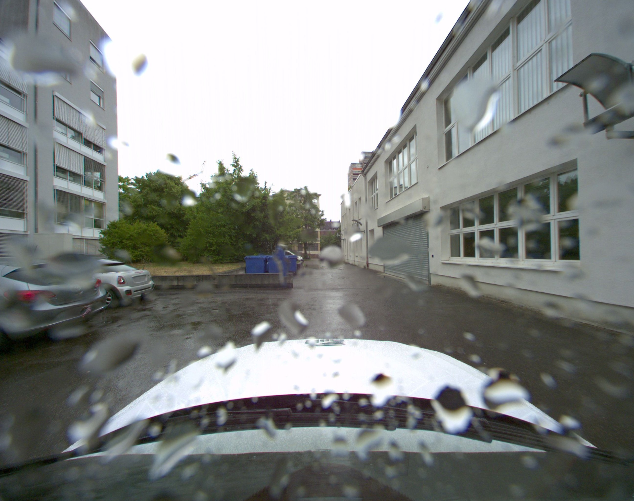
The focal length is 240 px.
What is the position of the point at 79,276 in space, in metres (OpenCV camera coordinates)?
(-4.57, 0.50, 4.49)

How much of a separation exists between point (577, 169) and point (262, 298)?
8.29 m

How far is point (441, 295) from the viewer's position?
7492 millimetres

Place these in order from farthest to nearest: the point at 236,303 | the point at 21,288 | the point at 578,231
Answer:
the point at 236,303, the point at 578,231, the point at 21,288

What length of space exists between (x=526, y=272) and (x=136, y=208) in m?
35.0

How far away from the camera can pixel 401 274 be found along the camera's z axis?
13503 millimetres

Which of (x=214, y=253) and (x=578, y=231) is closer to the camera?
(x=578, y=231)

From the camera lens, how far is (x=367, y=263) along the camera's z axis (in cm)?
2085

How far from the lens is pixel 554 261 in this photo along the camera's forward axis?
5326 mm

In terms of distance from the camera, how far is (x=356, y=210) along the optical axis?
25972 millimetres

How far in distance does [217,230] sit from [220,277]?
885 cm

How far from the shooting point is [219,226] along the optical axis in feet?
56.0

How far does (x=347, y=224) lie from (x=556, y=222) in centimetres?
2587

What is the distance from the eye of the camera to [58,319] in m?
4.19

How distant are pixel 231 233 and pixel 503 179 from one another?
15.8 m

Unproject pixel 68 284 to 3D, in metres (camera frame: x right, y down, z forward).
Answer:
(-4.75, 0.65, 4.46)

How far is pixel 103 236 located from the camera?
19732 millimetres

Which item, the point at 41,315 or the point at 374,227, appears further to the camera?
the point at 374,227

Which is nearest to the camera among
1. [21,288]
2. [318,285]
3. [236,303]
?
[21,288]

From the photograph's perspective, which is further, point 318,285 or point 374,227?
point 374,227

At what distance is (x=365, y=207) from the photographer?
21209mm

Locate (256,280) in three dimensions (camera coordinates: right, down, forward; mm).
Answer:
(-2541, 1220, 9315)

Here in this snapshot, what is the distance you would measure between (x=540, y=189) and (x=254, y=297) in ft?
31.0
